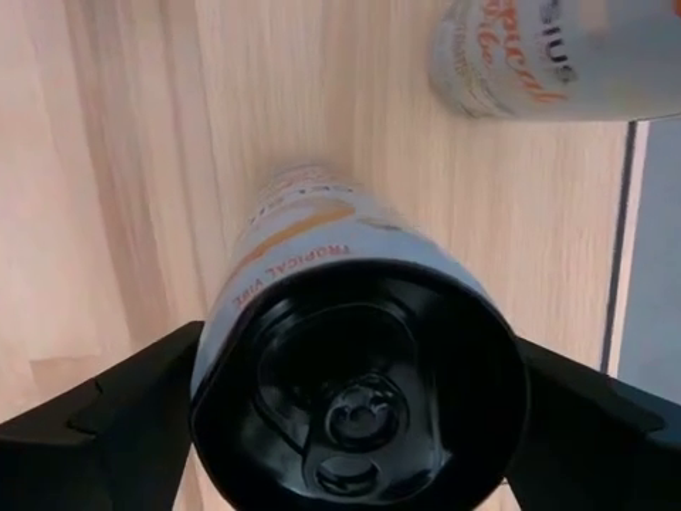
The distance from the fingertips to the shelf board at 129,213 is 0.19 metres.
